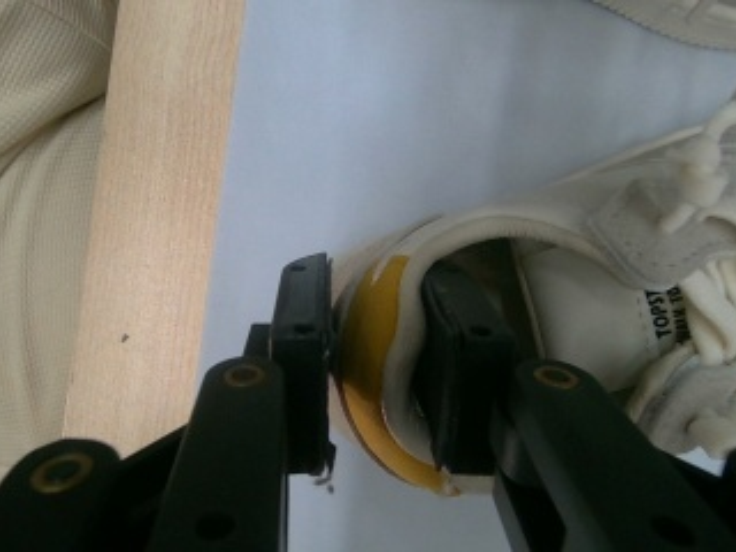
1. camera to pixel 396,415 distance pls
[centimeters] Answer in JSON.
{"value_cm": 9.0}
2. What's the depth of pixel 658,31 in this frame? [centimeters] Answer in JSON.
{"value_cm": 15.9}
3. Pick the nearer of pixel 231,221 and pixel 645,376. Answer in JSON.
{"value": "pixel 645,376"}
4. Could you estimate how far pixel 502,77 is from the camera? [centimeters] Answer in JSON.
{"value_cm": 15.4}
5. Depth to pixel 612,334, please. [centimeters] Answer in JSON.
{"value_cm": 10.0}
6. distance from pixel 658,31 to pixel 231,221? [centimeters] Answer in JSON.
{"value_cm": 14.2}
